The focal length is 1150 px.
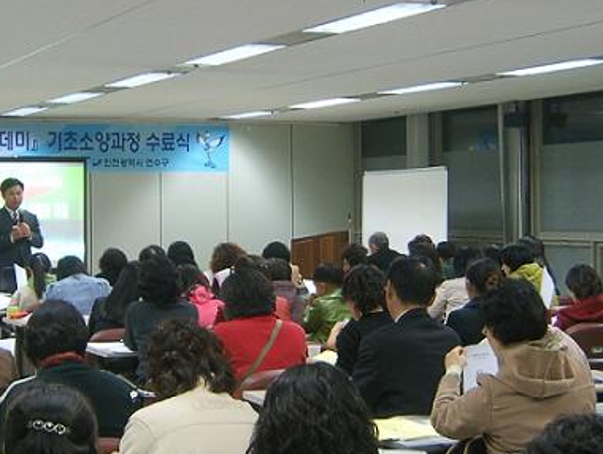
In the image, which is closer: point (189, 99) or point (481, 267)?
point (481, 267)

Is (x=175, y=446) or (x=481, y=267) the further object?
(x=481, y=267)

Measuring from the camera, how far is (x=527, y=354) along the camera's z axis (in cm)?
420

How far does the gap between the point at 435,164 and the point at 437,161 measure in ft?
0.15

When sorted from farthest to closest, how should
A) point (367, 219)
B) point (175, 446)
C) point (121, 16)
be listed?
point (367, 219) → point (121, 16) → point (175, 446)

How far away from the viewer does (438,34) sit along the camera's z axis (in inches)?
305

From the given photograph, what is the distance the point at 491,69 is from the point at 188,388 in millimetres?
6665

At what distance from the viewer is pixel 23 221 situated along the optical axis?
1105 centimetres

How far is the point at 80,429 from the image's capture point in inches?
98.9

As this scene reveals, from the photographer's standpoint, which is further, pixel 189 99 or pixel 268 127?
pixel 268 127

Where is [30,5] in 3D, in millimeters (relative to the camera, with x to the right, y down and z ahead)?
(-1512, -1240, 6275)

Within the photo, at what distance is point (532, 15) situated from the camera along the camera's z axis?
710cm

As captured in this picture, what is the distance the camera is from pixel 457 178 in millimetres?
14361

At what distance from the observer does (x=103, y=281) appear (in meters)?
8.89

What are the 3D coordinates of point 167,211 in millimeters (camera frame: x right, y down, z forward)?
(-1758, -197, 14953)

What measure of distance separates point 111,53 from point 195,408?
17.5 feet

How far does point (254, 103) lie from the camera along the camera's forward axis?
1287 centimetres

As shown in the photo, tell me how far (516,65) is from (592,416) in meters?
7.73

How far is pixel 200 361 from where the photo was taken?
3.90 metres

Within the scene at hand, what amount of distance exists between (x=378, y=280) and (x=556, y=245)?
7676mm

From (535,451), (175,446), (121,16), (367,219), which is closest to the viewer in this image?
(535,451)

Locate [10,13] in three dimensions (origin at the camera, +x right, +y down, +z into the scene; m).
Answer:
(-1.69, -1.24, 6.52)

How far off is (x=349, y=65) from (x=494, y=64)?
46.9 inches
